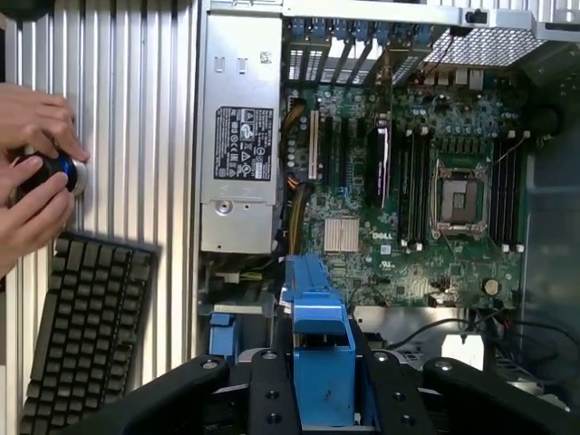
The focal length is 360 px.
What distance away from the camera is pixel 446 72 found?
44.9 centimetres

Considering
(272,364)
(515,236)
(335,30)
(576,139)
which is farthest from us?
(515,236)

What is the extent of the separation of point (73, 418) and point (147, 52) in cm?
49.1

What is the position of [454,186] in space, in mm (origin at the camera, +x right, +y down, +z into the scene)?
(218, -47, 470)

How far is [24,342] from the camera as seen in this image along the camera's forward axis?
0.49 m

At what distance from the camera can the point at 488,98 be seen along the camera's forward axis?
470 mm

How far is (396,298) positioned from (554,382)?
0.20 m

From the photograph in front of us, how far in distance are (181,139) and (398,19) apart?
11.97 inches

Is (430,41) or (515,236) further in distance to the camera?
(515,236)

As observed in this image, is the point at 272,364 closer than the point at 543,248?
Yes

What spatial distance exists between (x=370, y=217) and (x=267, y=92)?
0.748 feet

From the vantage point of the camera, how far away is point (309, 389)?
4.46 inches

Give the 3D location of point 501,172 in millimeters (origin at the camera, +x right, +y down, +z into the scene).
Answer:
(282, -65, 471)

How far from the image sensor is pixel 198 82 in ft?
1.01

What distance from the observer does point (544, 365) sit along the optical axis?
0.43 meters

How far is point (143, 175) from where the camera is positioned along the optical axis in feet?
1.59

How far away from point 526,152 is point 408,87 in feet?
0.59

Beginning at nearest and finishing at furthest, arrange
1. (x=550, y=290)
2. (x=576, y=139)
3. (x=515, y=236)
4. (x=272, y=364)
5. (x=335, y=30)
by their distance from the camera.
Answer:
(x=272, y=364) → (x=335, y=30) → (x=576, y=139) → (x=550, y=290) → (x=515, y=236)

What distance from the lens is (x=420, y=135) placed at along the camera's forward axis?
1.498 ft

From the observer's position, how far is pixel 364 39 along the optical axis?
0.35 metres

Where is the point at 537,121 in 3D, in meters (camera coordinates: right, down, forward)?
(0.315, -0.127, 0.448)

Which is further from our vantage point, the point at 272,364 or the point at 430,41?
the point at 430,41

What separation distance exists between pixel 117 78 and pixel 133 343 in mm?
355
